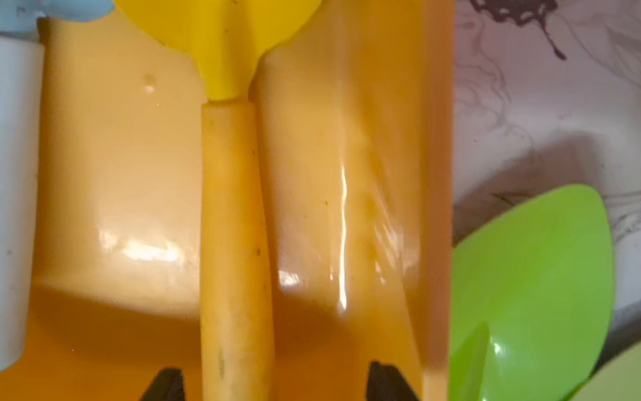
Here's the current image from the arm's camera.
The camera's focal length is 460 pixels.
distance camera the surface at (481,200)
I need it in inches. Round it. approx. 7 inches
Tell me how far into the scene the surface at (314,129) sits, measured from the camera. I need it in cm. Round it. approx. 15 centimeters
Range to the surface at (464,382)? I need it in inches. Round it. approx. 8 inches
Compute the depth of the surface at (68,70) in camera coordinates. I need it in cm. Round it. approx. 15 centimeters
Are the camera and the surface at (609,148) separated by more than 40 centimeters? no
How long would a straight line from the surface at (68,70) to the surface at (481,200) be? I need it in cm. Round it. approx. 15 centimeters
